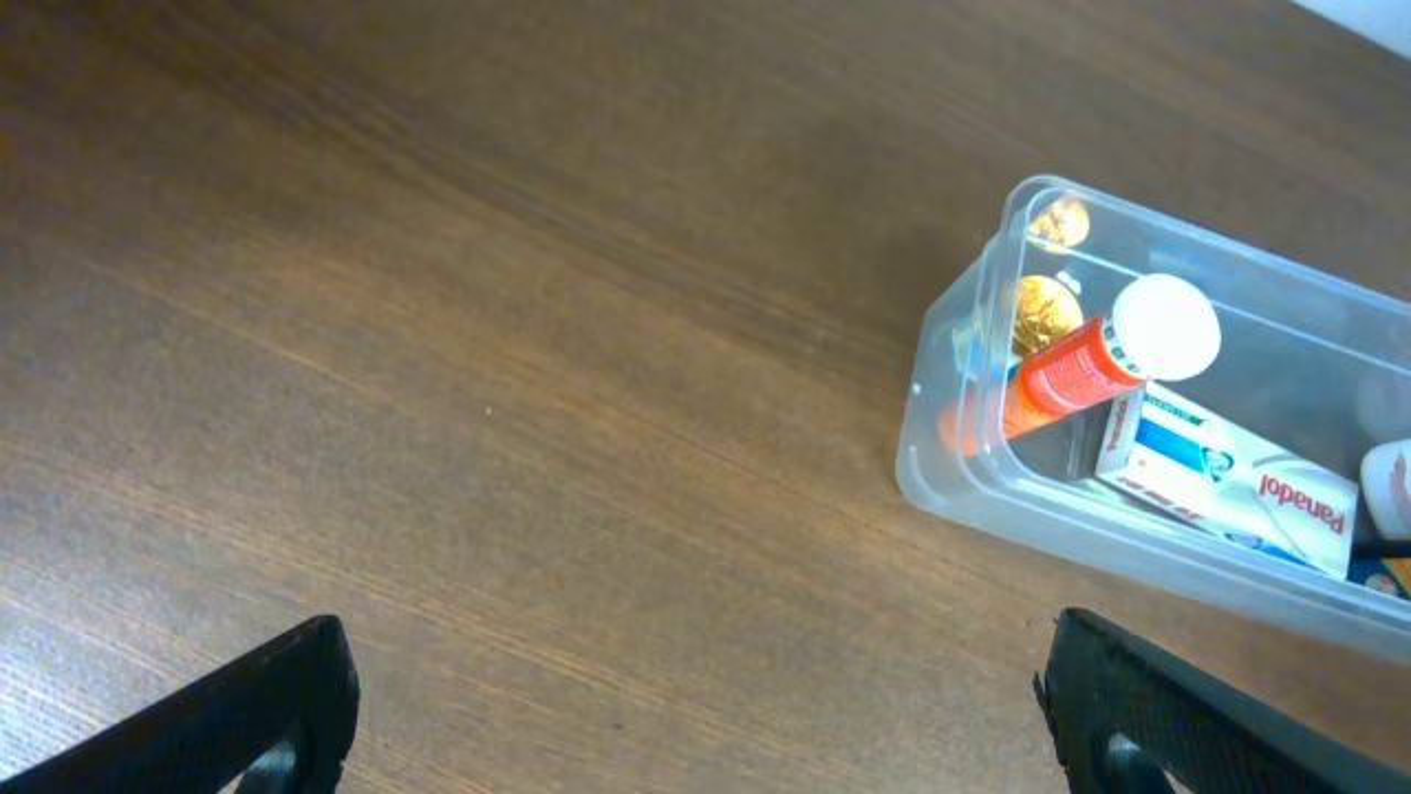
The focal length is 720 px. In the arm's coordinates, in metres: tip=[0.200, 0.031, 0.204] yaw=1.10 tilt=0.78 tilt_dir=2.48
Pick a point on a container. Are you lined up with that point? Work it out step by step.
Container: pixel (1306, 382)
Going straight down, the gripper lands at: (610, 634)
Offset right in the picture ≈ 0.350 m
Offset up in the picture ≈ 0.125 m
Picture right, in the arm's axes = (cos(yaw), sin(yaw)) = (cos(1.10), sin(1.10)) = (0.454, 0.891)
Picture up, in the arm's axes = (-sin(yaw), cos(yaw)) = (-0.891, 0.454)
Move = offset right × picture right + offset up × picture up = 0.350 × (0.454, 0.891) + 0.125 × (-0.891, 0.454) = (0.048, 0.369) m
Goal = tip + move = (0.200, 0.031) + (0.048, 0.369) = (0.248, 0.400) m
Length of the move = √(0.048² + 0.369²) = 0.372 m
Lined up (within 0.02 m)? 0.372 ≥ 0.02, so no
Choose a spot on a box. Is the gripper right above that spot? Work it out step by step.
Box: pixel (1182, 459)
Going straight down, the gripper lands at: (610, 634)
Offset right in the picture ≈ 0.271 m
Offset up in the picture ≈ 0.082 m
Picture right, in the arm's axes = (cos(yaw), sin(yaw)) = (cos(1.10), sin(1.10)) = (0.454, 0.891)
Picture up, in the arm's axes = (-sin(yaw), cos(yaw)) = (-0.891, 0.454)
Move = offset right × picture right + offset up × picture up = 0.271 × (0.454, 0.891) + 0.082 × (-0.891, 0.454) = (0.050, 0.279) m
Goal = tip + move = (0.200, 0.031) + (0.050, 0.279) = (0.250, 0.310) m
Length of the move = √(0.050² + 0.279²) = 0.283 m
Lined up (within 0.02 m)? 0.283 ≥ 0.02, so no
